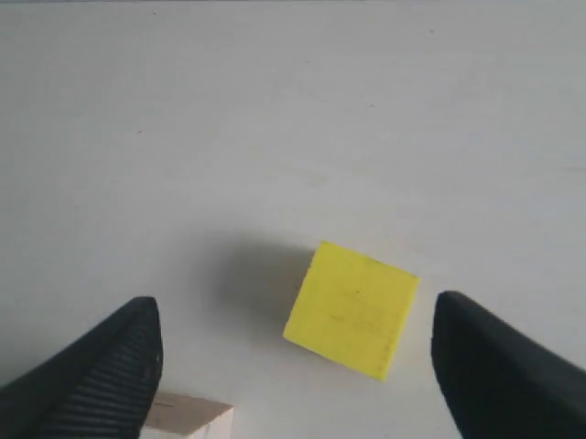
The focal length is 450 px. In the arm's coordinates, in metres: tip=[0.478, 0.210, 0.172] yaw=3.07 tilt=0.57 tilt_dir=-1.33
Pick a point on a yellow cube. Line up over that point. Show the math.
Yellow cube: pixel (349, 315)
Going straight down, the gripper lands at: (336, 306)
Error right in the image ≈ 0.007 m
Error up in the image ≈ -0.004 m
Image right, in the arm's axes = (cos(yaw), sin(yaw)) = (cos(3.07), sin(3.07)) = (-0.997, 0.072)
Image up, in the arm's axes = (-sin(yaw), cos(yaw)) = (-0.072, -0.997)
Move = error right * image right + error up * image up = 0.007 * (-0.997, 0.072) + (-0.004) * (-0.072, -0.997) = (-0.007, 0.004) m
Target = tip + move = (0.478, 0.210) + (-0.007, 0.004) = (0.471, 0.214) m
Distance to move = sqrt((-0.007)^2 + 0.004^2) = 0.008 m
Already lined up (within 0.02 m)? 0.008 < 0.02, so yes
